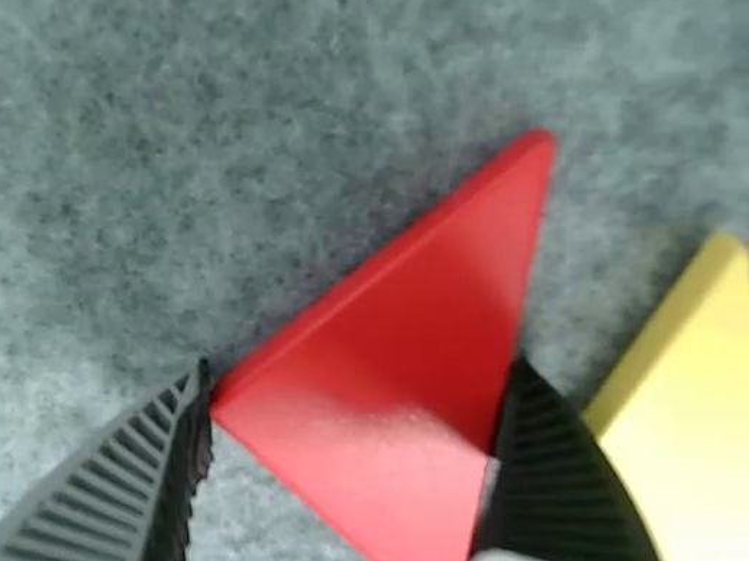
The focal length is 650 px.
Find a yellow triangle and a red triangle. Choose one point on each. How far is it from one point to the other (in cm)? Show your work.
Yellow triangle: at (667, 418), depth: about 12.1 cm
Red triangle: at (367, 403), depth: about 12.6 cm
Offset across the image: about 5.5 cm
Depth offset = 12.6 - 12.1 = 0.5 cm
Total distance = sqrt(offset across the image^2 + depth offset^2) = sqrt(5.5^2 + 0.5^2) = 5.5 cm
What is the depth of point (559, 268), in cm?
13.0
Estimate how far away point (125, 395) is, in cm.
14.3
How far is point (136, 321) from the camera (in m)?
0.137
